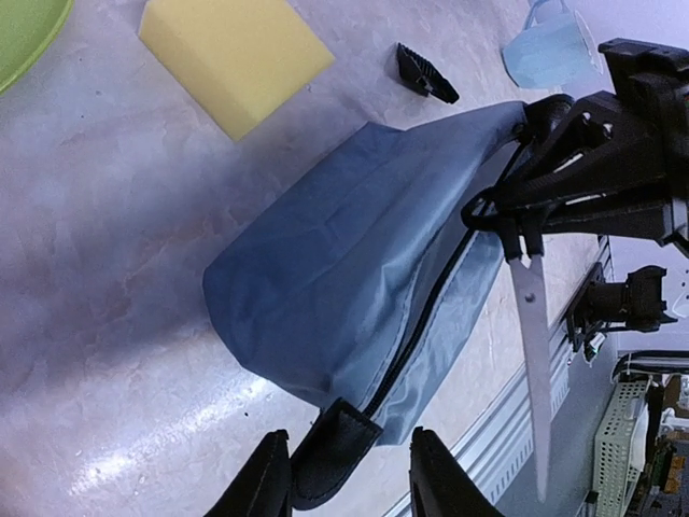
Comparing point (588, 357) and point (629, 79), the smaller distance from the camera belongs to point (629, 79).
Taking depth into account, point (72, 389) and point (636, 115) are 27.3cm apart.
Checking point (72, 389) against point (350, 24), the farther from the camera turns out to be point (350, 24).
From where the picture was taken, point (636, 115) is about 12.0cm away.
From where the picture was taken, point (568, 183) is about 13.3cm away.
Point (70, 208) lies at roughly 13.8cm from the camera.
